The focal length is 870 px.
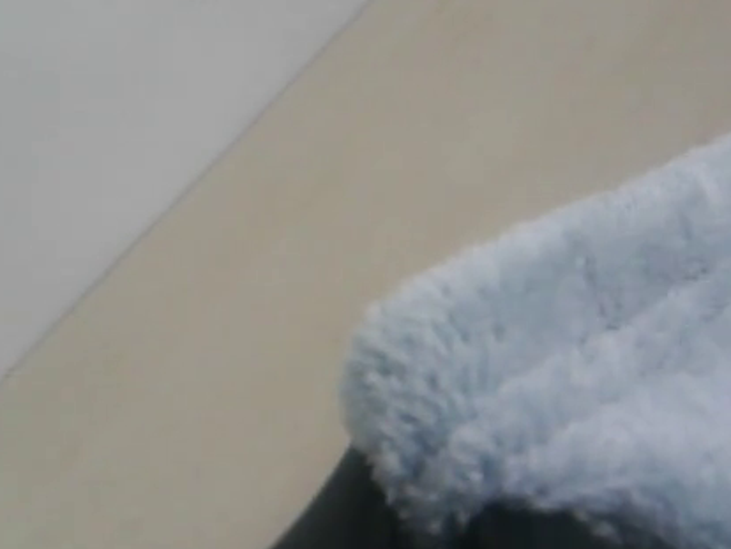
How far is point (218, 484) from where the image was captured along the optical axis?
1.736ft

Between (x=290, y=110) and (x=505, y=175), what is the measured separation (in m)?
0.20

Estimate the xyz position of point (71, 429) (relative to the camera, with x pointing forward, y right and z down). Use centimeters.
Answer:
(64.1, -21.0, 11.2)

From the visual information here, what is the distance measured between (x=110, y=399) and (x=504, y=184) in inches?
12.89

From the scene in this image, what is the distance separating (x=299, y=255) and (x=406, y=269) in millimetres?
90

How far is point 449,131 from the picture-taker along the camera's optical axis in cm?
50.8

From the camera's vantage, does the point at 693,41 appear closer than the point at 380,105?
Yes

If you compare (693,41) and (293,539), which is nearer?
(293,539)

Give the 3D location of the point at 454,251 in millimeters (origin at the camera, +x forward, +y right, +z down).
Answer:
(474, 49, -13)

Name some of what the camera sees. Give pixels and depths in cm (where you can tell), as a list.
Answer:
- table (216, 343): 57.5 cm
- towel (712, 360)

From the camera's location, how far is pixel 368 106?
1.839ft

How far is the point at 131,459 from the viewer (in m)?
0.59

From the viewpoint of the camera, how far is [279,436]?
0.51 metres

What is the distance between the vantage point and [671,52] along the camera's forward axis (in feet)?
1.42

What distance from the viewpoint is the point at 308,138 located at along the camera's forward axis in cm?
58.7

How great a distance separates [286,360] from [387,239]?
0.10 m

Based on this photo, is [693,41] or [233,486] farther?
[233,486]

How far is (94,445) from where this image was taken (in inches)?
24.34
